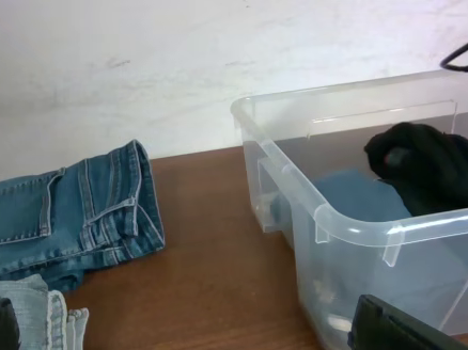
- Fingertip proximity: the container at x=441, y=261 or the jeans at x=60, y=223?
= container
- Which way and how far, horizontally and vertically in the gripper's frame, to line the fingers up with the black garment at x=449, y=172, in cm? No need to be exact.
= right 25 / down 5
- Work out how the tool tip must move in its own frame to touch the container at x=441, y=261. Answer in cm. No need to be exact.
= right 15 / down 5 / forward 9
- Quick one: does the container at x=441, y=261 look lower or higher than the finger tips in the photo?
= higher
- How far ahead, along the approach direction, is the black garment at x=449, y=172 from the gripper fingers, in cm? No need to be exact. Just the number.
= 23
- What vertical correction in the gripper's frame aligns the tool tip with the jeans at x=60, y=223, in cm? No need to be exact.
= down 13
